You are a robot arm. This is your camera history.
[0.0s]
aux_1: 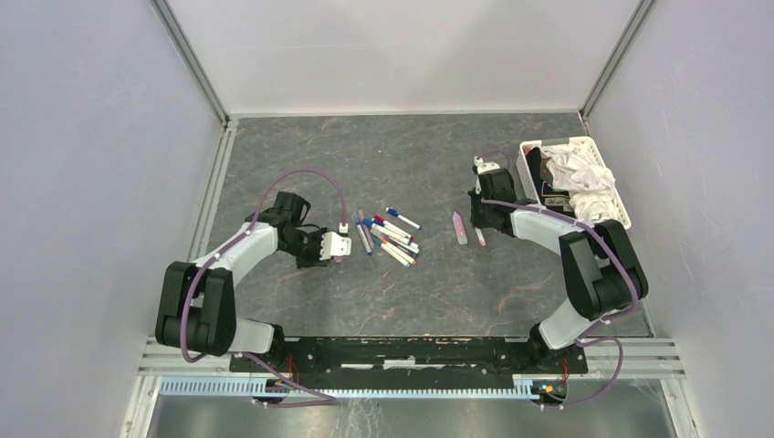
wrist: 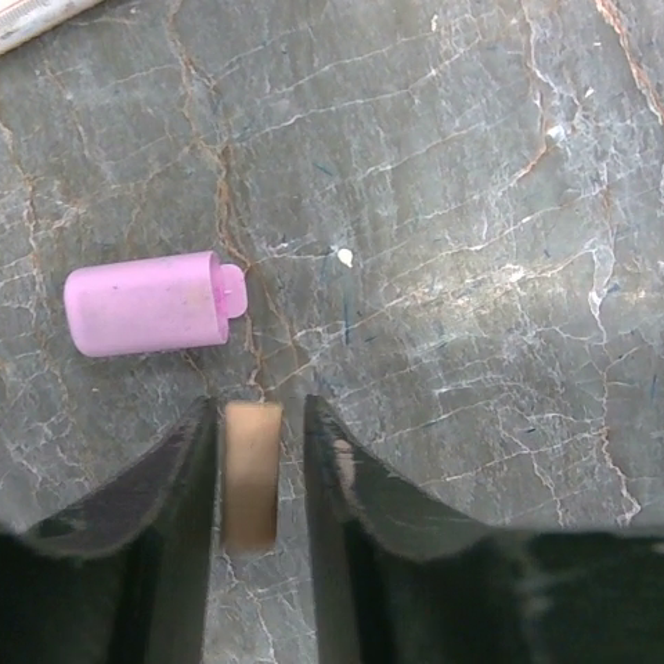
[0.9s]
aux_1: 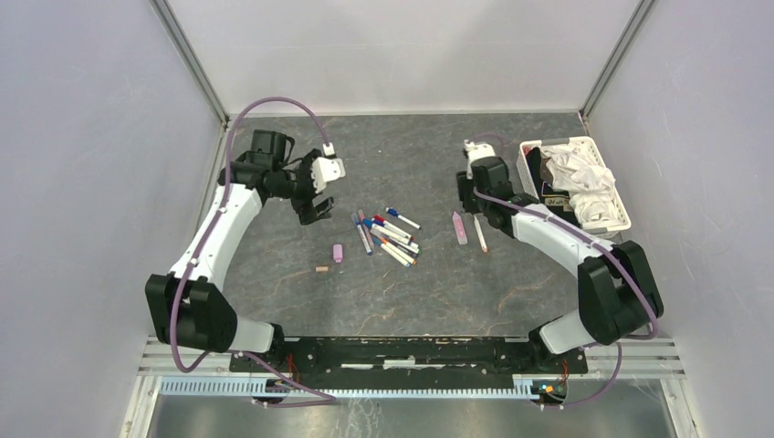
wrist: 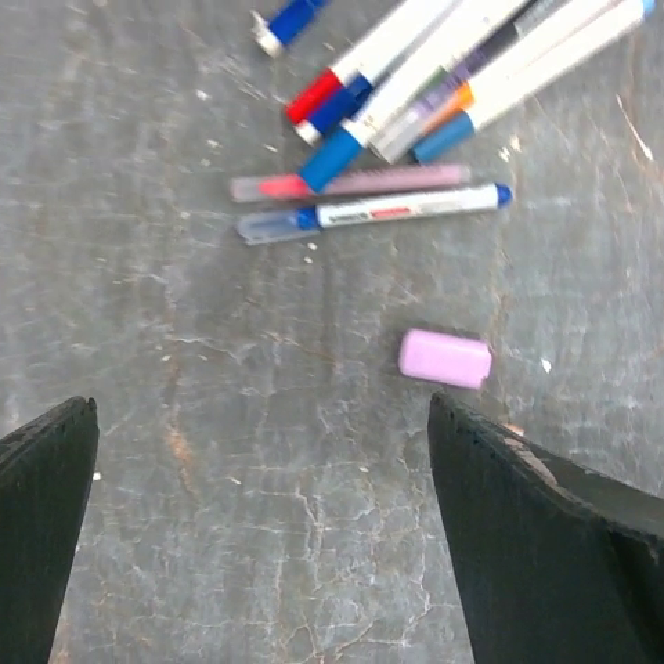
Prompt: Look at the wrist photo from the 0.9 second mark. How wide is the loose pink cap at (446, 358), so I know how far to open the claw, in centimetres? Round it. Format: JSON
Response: {"estimate_cm": 2}

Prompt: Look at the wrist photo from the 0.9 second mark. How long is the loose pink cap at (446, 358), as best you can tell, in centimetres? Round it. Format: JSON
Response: {"estimate_cm": 4}

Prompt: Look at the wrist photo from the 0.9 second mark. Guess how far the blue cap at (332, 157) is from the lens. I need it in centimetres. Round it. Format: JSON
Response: {"estimate_cm": 28}

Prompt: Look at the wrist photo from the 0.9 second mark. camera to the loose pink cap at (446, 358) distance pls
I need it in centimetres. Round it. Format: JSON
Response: {"estimate_cm": 29}

